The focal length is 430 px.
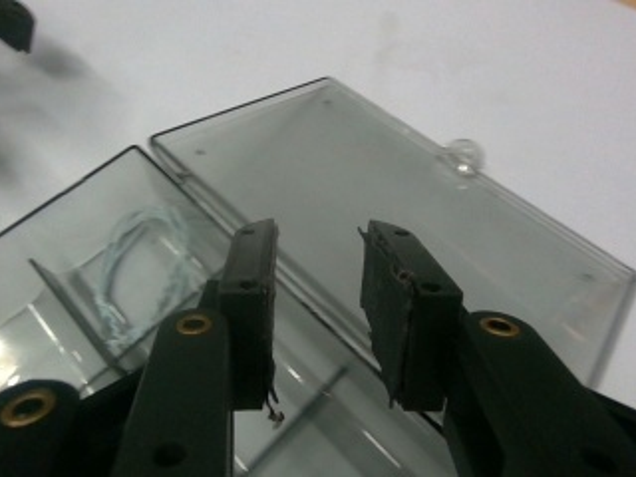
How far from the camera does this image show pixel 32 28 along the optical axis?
8.32 inches

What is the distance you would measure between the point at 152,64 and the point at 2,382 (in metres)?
0.197

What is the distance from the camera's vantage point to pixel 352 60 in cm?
27.1

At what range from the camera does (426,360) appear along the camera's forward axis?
0.079 m

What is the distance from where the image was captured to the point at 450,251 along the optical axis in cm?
20.7

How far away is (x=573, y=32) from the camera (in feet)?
0.964

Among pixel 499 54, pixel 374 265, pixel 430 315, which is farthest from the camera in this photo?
pixel 499 54

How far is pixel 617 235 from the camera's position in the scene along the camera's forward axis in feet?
0.710

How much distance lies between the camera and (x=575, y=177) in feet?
0.764

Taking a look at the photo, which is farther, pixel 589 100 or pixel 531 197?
pixel 589 100

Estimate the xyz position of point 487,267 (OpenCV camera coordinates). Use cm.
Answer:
(7.6, 1.3, 20.4)

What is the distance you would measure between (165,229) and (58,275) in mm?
53

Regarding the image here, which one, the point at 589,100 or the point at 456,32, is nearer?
the point at 589,100

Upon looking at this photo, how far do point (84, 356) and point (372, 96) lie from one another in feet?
0.666

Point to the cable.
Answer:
(140, 263)

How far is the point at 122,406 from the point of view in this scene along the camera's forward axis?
0.204 ft

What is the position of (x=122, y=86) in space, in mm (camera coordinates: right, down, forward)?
(-119, -93, 252)

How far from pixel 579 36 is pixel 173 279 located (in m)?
0.294
